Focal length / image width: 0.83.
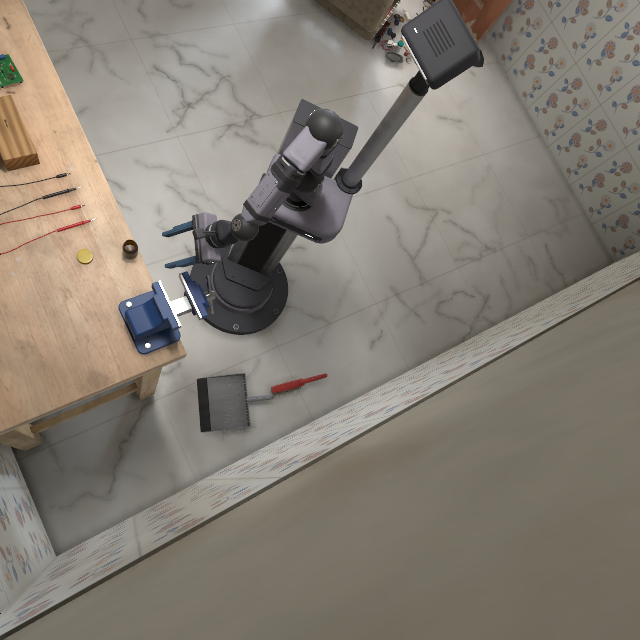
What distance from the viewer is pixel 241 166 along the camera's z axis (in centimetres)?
282.5

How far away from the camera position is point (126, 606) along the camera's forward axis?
68.5 cm

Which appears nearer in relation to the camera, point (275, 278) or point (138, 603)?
point (138, 603)

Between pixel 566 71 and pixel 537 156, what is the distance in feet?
1.710

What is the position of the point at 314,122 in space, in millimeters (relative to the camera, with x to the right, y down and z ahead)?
(-13, -451, 1226)

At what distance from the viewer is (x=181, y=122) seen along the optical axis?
2.781 meters

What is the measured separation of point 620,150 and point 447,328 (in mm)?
1555

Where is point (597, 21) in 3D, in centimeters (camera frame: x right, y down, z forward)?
(158.5, -170.5, 306.4)

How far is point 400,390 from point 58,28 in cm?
249.4

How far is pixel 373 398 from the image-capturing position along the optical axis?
6.832 feet

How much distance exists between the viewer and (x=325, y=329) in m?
2.723

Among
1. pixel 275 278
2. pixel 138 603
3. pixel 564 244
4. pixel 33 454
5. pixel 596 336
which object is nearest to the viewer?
pixel 138 603

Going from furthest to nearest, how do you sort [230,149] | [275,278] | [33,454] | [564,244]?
[564,244] → [230,149] → [275,278] → [33,454]

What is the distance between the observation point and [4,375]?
4.641ft

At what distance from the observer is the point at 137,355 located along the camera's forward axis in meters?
1.538

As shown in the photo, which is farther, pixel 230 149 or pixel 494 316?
pixel 494 316

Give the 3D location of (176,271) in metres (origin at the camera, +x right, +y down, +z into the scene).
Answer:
(-0.683, -0.231, 2.554)

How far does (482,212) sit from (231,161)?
1541mm

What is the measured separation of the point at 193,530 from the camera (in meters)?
1.028

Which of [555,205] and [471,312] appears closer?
[471,312]

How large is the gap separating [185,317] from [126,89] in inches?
48.66

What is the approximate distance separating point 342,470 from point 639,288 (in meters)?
0.990

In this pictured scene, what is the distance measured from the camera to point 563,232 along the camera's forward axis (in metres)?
3.459
